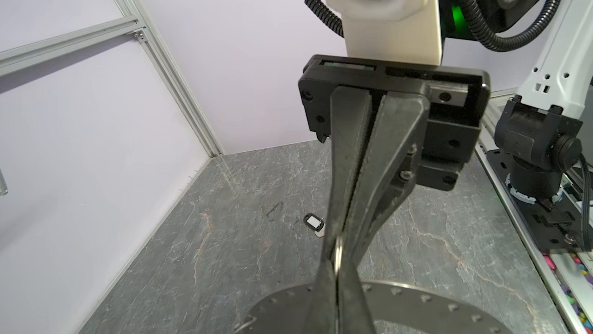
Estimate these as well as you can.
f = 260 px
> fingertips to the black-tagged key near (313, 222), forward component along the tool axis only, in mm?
Around 299 mm.
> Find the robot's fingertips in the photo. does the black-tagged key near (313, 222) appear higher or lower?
Higher.
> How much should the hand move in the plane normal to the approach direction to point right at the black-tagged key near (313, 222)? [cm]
3.1 cm left, 27.5 cm down.
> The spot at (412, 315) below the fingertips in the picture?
Yes.
